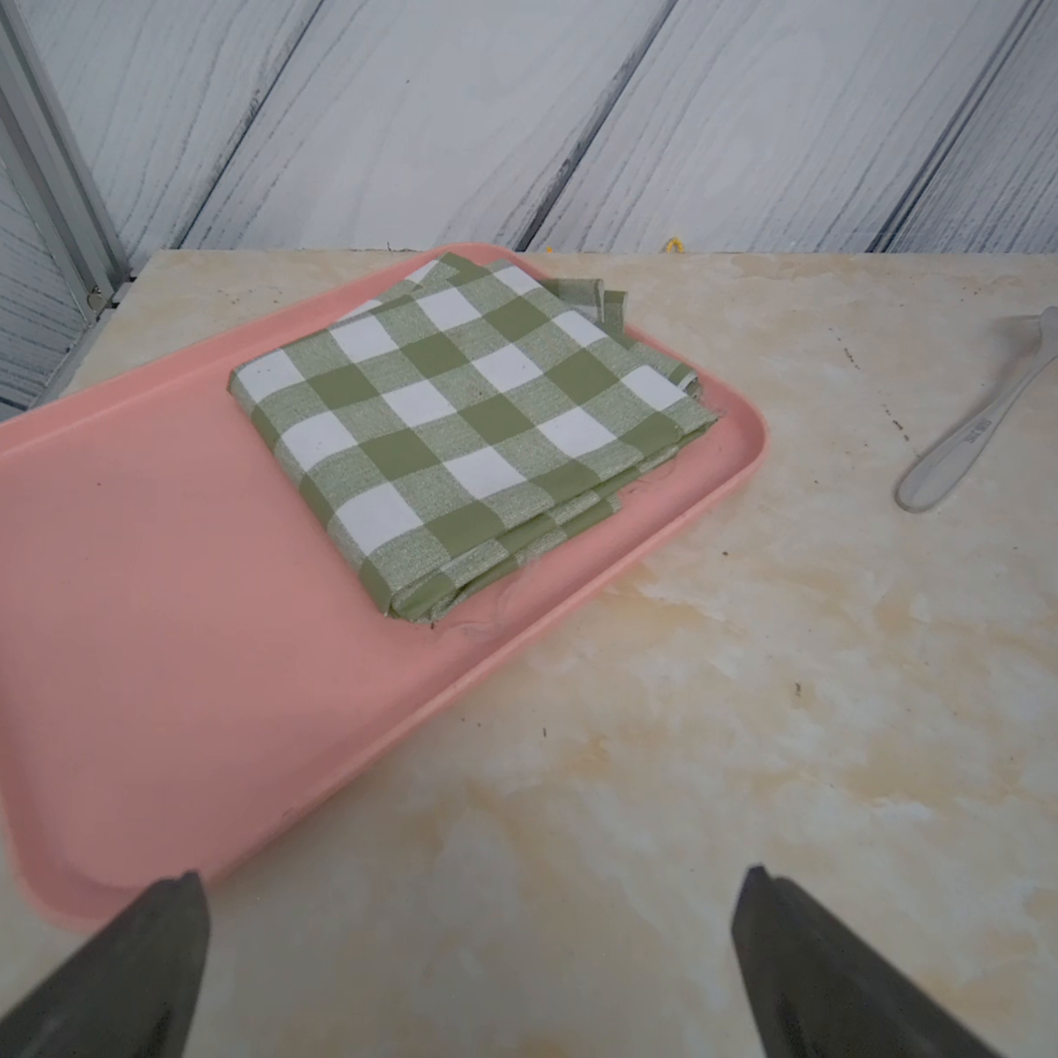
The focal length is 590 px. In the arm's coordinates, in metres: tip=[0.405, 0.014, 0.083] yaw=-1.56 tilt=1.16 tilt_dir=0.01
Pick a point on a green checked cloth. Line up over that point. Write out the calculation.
Green checked cloth: pixel (460, 420)
Where the gripper would land: (456, 969)
Gap right in the picture: about 0.003 m
Gap up in the picture: about 0.182 m
Picture right, in the arm's axes = (cos(yaw), sin(yaw)) = (cos(-1.56), sin(-1.56)) = (0.011, -1.000)
Picture up, in the arm's axes = (-sin(yaw), cos(yaw)) = (1.000, 0.011)
Move = gap right * picture right + gap up * picture up = 0.003 * (0.011, -1.000) + 0.182 * (1.000, 0.011) = (0.182, -0.001) m
New position = tip + move = (0.405, 0.014) + (0.182, -0.001) = (0.587, 0.013) m
Length of the move = sqrt(0.182^2 + (-0.001)^2) = 0.182 m
Lined up already (within 0.02 m)? 0.182 >= 0.02, so no
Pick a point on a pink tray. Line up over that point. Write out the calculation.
Pink tray: pixel (189, 674)
Where the gripper would land: (456, 969)
Gap right in the picture: about -0.089 m
Gap up in the picture: about 0.078 m
Picture right, in the arm's axes = (cos(yaw), sin(yaw)) = (cos(-1.56), sin(-1.56)) = (0.011, -1.000)
Picture up, in the arm's axes = (-sin(yaw), cos(yaw)) = (1.000, 0.011)
Move = gap right * picture right + gap up * picture up = -0.089 * (0.011, -1.000) + 0.078 * (1.000, 0.011) = (0.077, 0.090) m
New position = tip + move = (0.405, 0.014) + (0.077, 0.090) = (0.482, 0.104) m
Length of the move = sqrt(0.077^2 + 0.090^2) = 0.118 m
Lined up already (within 0.02 m)? 0.118 >= 0.02, so no
